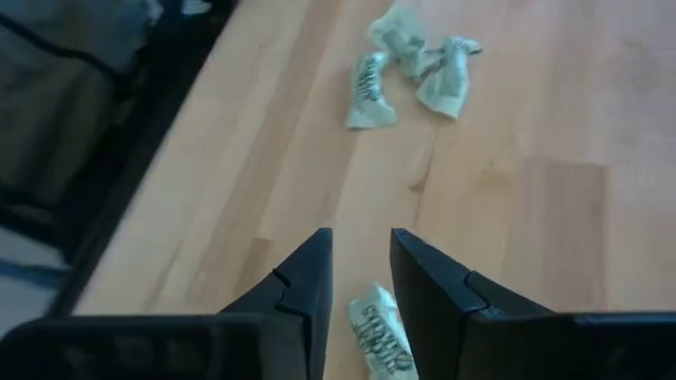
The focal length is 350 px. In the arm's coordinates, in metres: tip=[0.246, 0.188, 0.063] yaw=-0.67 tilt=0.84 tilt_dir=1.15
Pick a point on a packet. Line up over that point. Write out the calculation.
Packet: pixel (372, 114)
Going straight down, the gripper lands at: (398, 286)
Error right in the image ≈ -0.007 m
Error up in the image ≈ 0.103 m
Image right, in the arm's axes = (cos(yaw), sin(yaw)) = (cos(-0.67), sin(-0.67)) = (0.784, -0.621)
Image up, in the arm's axes = (-sin(yaw), cos(yaw)) = (0.621, 0.784)
Move = error right × image right + error up × image up = -0.007 × (0.784, -0.621) + 0.103 × (0.621, 0.784) = (0.058, 0.085) m
Goal = tip + move = (0.246, 0.188) + (0.058, 0.085) = (0.304, 0.273) m
Distance to move = √(0.058² + 0.085²) = 0.103 m
Lined up before the move (within 0.02 m)? 0.103 ≥ 0.02, so no
